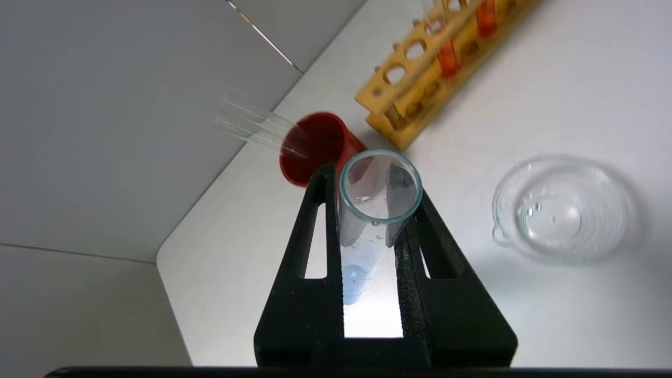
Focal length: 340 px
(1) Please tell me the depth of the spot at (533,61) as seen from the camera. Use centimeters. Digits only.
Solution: 34.8
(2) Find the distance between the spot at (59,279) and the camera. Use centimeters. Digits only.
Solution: 50.2
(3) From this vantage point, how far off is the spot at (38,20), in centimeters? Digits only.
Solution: 31.0
